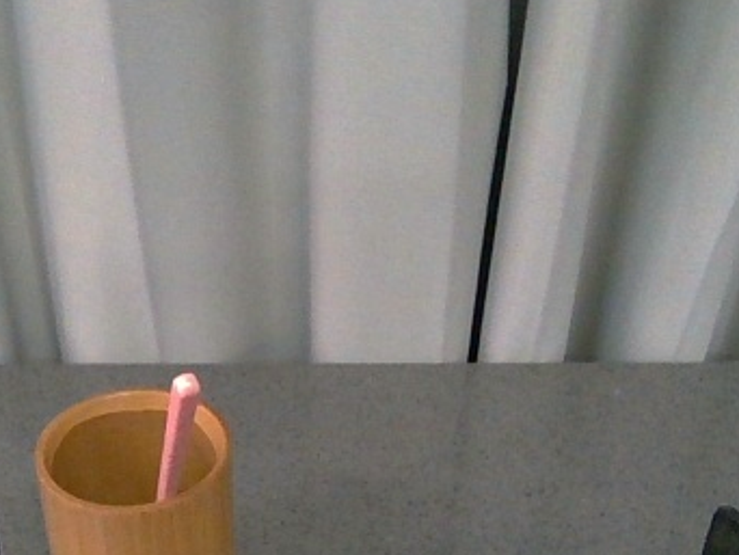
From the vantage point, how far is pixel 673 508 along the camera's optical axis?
0.533 metres

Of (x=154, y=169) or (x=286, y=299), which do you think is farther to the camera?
(x=286, y=299)

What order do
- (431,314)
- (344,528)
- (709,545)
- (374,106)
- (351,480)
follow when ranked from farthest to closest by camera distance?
(431,314), (374,106), (351,480), (344,528), (709,545)

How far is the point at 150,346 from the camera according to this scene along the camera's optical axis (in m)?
0.649

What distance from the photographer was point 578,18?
1.809 ft

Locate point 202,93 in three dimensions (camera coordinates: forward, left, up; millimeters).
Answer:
(568, 111, 121)

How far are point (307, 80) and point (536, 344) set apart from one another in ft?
0.877

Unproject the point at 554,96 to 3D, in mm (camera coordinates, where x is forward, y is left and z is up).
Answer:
(579, -116, 116)

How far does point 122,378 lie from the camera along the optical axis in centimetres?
62.7

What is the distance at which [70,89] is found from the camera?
0.544 m

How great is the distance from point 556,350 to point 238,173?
284mm

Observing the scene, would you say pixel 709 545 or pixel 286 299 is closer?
pixel 709 545

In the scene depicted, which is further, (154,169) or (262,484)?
(154,169)

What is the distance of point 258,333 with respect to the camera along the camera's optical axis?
0.688 m

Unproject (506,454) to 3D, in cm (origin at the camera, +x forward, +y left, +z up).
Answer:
(57.1, -8.9, -11.7)

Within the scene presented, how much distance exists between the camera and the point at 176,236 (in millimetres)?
607

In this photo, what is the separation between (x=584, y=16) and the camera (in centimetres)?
55.1

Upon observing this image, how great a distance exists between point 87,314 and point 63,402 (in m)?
0.076

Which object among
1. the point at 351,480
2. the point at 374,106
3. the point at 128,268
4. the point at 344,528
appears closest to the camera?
the point at 344,528

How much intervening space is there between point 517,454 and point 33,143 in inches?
15.50

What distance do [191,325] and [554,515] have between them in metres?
0.297

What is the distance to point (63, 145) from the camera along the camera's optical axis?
567 mm

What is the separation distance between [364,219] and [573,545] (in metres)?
0.257
